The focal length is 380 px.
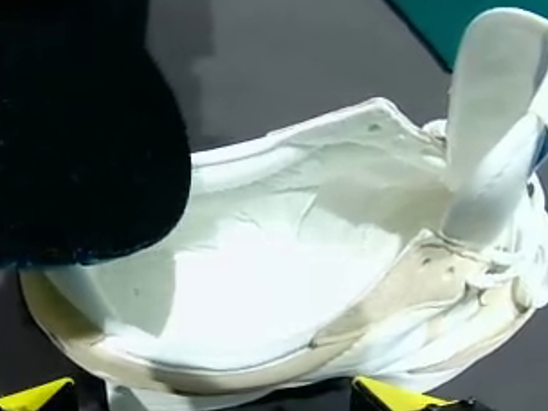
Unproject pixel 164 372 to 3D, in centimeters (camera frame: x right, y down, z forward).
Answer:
(-3.0, 4.7, 9.8)

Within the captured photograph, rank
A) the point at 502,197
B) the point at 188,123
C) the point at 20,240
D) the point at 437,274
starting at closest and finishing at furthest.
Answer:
the point at 20,240 < the point at 502,197 < the point at 437,274 < the point at 188,123

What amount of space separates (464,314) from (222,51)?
278 mm

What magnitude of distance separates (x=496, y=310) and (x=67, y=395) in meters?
0.186

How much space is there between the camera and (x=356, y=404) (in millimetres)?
107

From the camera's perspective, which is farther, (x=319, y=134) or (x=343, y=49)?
(x=343, y=49)

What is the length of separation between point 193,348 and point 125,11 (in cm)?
36.9

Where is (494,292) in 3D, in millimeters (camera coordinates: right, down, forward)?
(107, 38, 158)

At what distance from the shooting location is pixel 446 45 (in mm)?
369

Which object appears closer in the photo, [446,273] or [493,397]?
[446,273]

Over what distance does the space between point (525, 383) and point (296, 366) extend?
8.00 inches

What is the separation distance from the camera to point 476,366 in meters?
0.200

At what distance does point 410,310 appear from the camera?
11.2 centimetres

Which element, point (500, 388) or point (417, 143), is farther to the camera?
point (500, 388)

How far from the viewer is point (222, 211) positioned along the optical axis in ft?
0.492

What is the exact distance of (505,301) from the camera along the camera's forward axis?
0.535 ft

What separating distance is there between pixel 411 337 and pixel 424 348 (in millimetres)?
24

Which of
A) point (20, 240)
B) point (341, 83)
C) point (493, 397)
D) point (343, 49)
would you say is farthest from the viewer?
point (343, 49)

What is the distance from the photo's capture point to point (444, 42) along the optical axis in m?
0.370

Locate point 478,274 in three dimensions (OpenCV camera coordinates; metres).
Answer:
(0.074, 0.022, 0.121)

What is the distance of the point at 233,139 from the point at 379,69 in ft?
0.576

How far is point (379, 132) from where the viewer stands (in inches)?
5.10

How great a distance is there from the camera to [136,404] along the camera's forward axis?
15.6 centimetres
